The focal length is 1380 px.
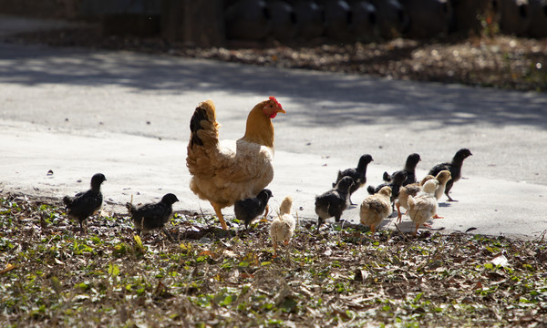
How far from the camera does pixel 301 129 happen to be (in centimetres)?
2086

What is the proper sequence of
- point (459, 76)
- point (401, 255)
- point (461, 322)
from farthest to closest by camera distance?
point (459, 76)
point (401, 255)
point (461, 322)

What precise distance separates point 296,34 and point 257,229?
28356mm

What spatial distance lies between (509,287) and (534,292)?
301 millimetres

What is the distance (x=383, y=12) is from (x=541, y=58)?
749cm

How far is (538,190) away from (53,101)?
11.2 m

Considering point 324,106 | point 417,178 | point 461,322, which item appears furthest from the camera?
point 324,106

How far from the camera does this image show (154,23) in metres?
39.9

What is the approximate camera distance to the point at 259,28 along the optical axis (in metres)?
39.2

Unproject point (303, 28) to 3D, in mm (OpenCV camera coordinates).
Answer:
(870, -3976, 40531)

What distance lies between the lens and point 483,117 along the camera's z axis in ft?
76.5

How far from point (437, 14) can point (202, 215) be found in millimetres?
30002

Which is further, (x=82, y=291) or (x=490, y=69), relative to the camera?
(x=490, y=69)

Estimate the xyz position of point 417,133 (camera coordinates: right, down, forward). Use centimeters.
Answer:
(214, -45, 2048)

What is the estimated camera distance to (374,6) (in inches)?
1660

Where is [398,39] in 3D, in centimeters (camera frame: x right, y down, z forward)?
(374, -372, 4122)

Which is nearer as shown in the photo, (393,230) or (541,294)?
(541,294)

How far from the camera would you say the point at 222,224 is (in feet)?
40.2

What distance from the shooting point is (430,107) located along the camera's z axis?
81.7 feet

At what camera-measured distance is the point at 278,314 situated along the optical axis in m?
8.34

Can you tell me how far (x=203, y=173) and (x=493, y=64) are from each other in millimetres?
23251

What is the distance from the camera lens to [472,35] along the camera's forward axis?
4059cm

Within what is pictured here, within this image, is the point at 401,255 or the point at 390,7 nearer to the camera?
the point at 401,255
